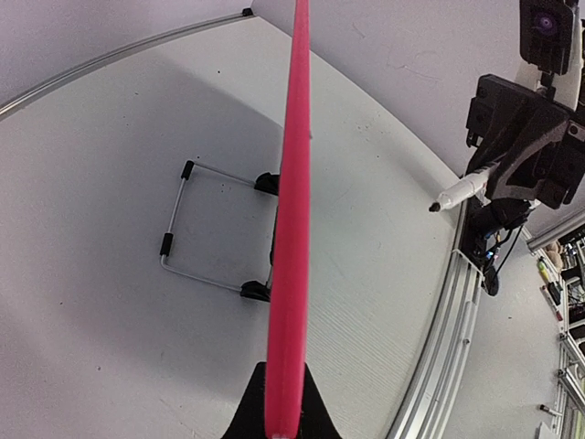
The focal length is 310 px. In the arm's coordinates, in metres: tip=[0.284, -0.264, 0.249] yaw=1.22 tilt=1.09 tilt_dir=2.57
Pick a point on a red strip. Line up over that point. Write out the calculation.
Red strip: pixel (289, 297)
Spot straight below the gripper: (195, 387)
Gap right in the picture: about -0.021 m (as if seen from straight overhead; perspective puts the point's pixel right of the landing spot)
Gap up in the picture: about 0.008 m
Picture right, in the arm's axes = (cos(yaw), sin(yaw)) = (cos(1.22), sin(1.22)) = (0.344, 0.939)
Picture up, in the arm's axes = (-sin(yaw), cos(yaw)) = (-0.939, 0.344)
Move = gap right * picture right + gap up * picture up = -0.021 * (0.344, 0.939) + 0.008 * (-0.939, 0.344) = (-0.015, -0.017) m
Goal = tip + move = (0.284, -0.264) + (-0.015, -0.017) = (0.269, -0.281) m
Length of the move = sqrt((-0.015)^2 + (-0.017)^2) = 0.023 m
Lined up before the move (within 0.02 m)? 0.023 >= 0.02, so no
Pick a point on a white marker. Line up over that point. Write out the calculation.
White marker: pixel (472, 183)
Spot straight below the gripper: (195, 387)
Gap right in the picture: about 0.082 m
Gap up in the picture: about 0.077 m
Picture right, in the arm's axes = (cos(yaw), sin(yaw)) = (cos(1.22), sin(1.22)) = (0.344, 0.939)
Picture up, in the arm's axes = (-sin(yaw), cos(yaw)) = (-0.939, 0.344)
Move = gap right * picture right + gap up * picture up = 0.082 * (0.344, 0.939) + 0.077 * (-0.939, 0.344) = (-0.044, 0.103) m
Goal = tip + move = (0.284, -0.264) + (-0.044, 0.103) = (0.240, -0.161) m
Length of the move = sqrt((-0.044)^2 + 0.103^2) = 0.112 m
Lined up before the move (within 0.02 m)? 0.112 >= 0.02, so no
